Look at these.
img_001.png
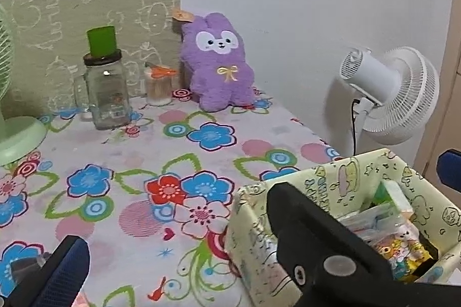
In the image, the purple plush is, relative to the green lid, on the right.
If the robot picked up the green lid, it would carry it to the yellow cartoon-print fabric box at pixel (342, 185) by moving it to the right in the frame.
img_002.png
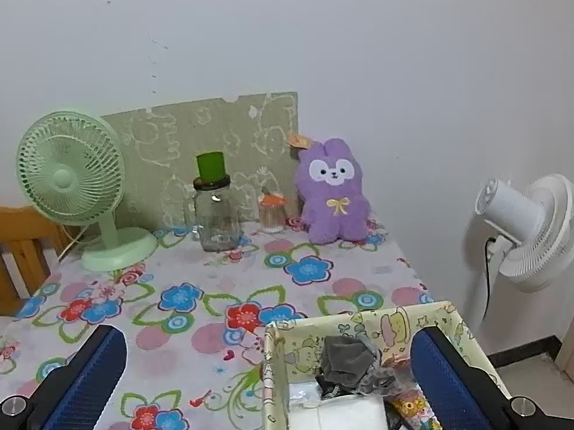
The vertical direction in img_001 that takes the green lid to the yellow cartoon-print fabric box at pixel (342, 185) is down.
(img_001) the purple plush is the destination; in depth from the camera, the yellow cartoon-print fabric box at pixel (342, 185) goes farther
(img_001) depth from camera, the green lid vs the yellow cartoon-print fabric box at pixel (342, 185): farther
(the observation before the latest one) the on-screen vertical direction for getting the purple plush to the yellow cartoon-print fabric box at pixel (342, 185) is down
